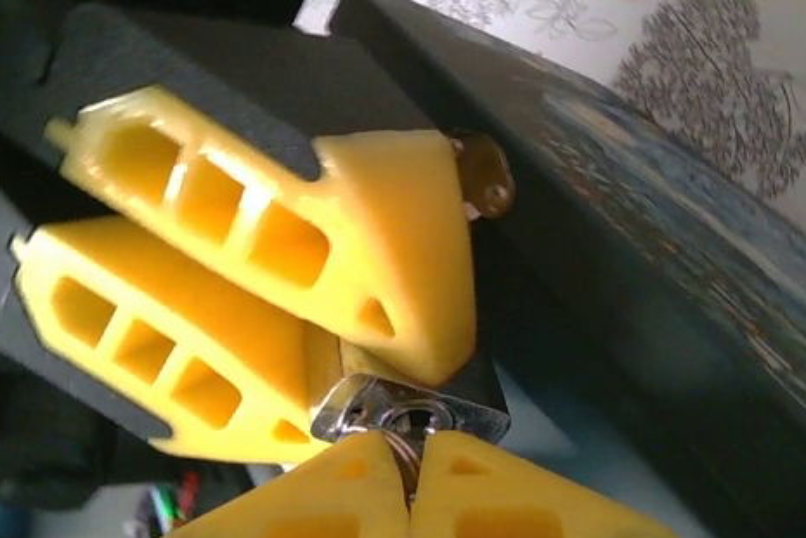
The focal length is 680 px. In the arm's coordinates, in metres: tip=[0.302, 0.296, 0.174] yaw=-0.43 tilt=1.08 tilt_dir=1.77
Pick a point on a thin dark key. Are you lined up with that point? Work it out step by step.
Thin dark key: at (401, 441)
Where the gripper would land if lowered straight down: (536, 463)
Error right in the picture: about 0.005 m (as if seen from straight overhead; perspective puts the point's pixel left of the landing spot)
Error up in the picture: about 0.003 m
Picture right, in the arm's axes = (cos(yaw), sin(yaw)) = (cos(-0.43), sin(-0.43)) = (0.909, -0.417)
Picture up, in the arm's axes = (-sin(yaw), cos(yaw)) = (0.417, 0.909)
Move = error right * picture right + error up * picture up = 0.005 * (0.909, -0.417) + 0.003 * (0.417, 0.909) = (0.006, 0.001) m
New position = tip + move = (0.302, 0.296) + (0.006, 0.001) = (0.308, 0.297) m
Length of the move = sqrt(0.006^2 + 0.001^2) = 0.006 m
Lined up (within 0.02 m)? 0.006 < 0.02, so yes
